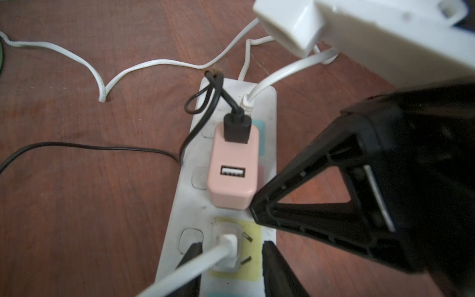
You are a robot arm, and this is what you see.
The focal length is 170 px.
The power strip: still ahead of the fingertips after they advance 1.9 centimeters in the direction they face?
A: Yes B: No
A
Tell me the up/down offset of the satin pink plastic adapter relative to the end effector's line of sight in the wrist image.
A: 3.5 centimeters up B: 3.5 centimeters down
A
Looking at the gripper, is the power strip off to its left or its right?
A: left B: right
A
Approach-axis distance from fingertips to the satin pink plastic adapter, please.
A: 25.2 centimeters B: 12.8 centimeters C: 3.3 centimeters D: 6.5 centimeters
C
